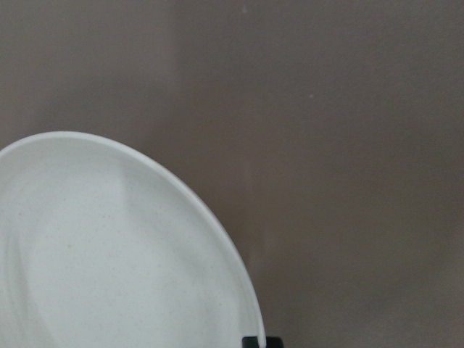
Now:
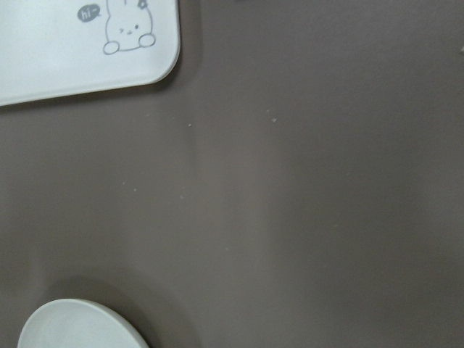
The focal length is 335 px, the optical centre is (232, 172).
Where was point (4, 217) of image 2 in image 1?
out of view
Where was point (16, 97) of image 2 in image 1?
out of view
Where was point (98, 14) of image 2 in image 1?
out of view
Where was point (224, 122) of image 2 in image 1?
out of view
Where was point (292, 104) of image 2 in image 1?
out of view
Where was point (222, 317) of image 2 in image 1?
[287, 205]
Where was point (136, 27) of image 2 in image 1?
out of view
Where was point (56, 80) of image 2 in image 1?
out of view
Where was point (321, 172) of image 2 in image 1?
out of view
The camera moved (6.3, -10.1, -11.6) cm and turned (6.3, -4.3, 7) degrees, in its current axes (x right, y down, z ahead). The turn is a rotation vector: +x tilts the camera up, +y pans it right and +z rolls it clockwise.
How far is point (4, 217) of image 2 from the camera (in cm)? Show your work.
Same point in image 1: out of view, so can't triangulate
Depth by eye ≈ 41.0 cm
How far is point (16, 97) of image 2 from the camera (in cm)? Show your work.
Same point in image 1: out of view, so can't triangulate
Depth by eye ≈ 37.6 cm
